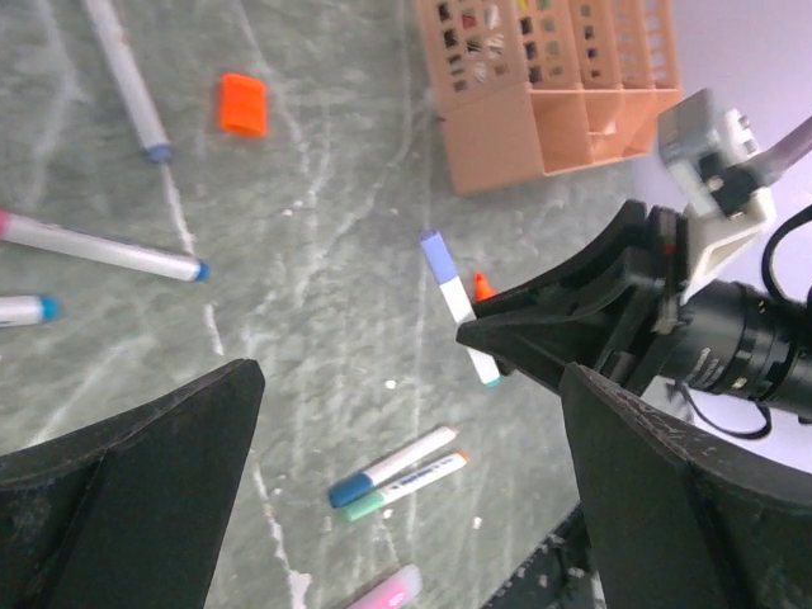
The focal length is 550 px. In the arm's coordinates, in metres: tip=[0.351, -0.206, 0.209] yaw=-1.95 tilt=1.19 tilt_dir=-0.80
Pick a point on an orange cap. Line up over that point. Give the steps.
Orange cap: pixel (241, 104)
Spot straight below the gripper: (149, 370)
Offset right in the picture ≈ 0.034 m
Offset up in the picture ≈ 0.156 m
Picture right, in the arm's axes = (cos(yaw), sin(yaw)) = (cos(-1.95), sin(-1.95)) = (-0.370, -0.929)
Picture up, in the arm's axes = (-sin(yaw), cos(yaw)) = (0.929, -0.370)
Move = offset right * picture right + offset up * picture up = 0.034 * (-0.370, -0.929) + 0.156 * (0.929, -0.370) = (0.132, -0.089) m
New position = tip + move = (0.351, -0.206) + (0.132, -0.089) = (0.483, -0.295) m
Length of the move = sqrt(0.132^2 + (-0.089)^2) = 0.159 m
Lined up before moving (within 0.02 m)? 0.159 >= 0.02, so no
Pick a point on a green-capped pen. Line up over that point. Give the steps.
Green-capped pen: pixel (406, 486)
Spot straight below the gripper: (149, 370)
Offset right in the picture ≈ 0.184 m
Offset up in the picture ≈ -0.083 m
Picture right, in the arm's axes = (cos(yaw), sin(yaw)) = (cos(-1.95), sin(-1.95)) = (-0.370, -0.929)
Picture up, in the arm's axes = (-sin(yaw), cos(yaw)) = (0.929, -0.370)
Move = offset right * picture right + offset up * picture up = 0.184 * (-0.370, -0.929) + (-0.083) * (0.929, -0.370) = (-0.145, -0.140) m
New position = tip + move = (0.351, -0.206) + (-0.145, -0.140) = (0.206, -0.346) m
Length of the move = sqrt((-0.145)^2 + (-0.140)^2) = 0.202 m
Lined up before moving (within 0.02 m)? 0.202 >= 0.02, so no
